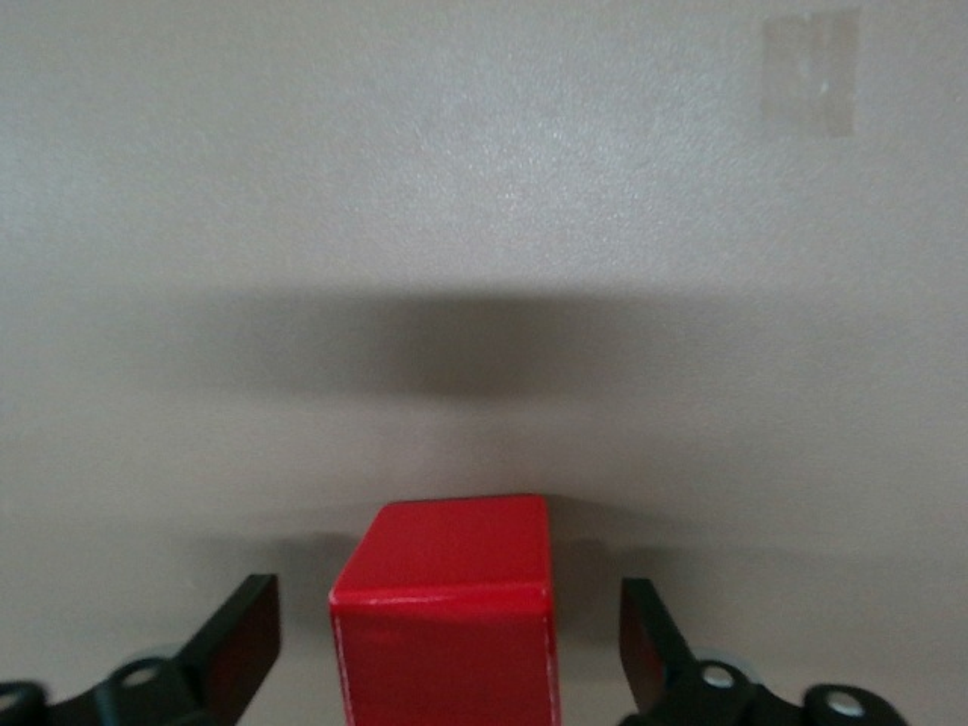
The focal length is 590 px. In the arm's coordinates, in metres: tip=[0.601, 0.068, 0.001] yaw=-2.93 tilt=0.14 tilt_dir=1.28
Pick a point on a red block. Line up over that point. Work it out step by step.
Red block: pixel (442, 616)
Spot straight below the gripper: (452, 591)
Offset right in the image ~ 0.004 m
Offset up in the image ~ 0.020 m (measured parallel to the ground, though from here the point appears below the landing spot)
Image right, in the arm's axes = (cos(yaw), sin(yaw)) = (cos(-2.93), sin(-2.93)) = (-0.978, -0.210)
Image up, in the arm's axes = (-sin(yaw), cos(yaw)) = (0.210, -0.978)
Move = offset right * image right + offset up * image up = 0.004 * (-0.978, -0.210) + 0.020 * (0.210, -0.978) = (0.000, -0.020) m
Target = tip + move = (0.601, 0.068) + (0.000, -0.020) = (0.601, 0.048) m
Length of the move = sqrt(0.000**2 + (-0.020)**2) = 0.02000 m
Lined up to begin with (within 0.02 m)? 0.02000 >= 0.02, so no
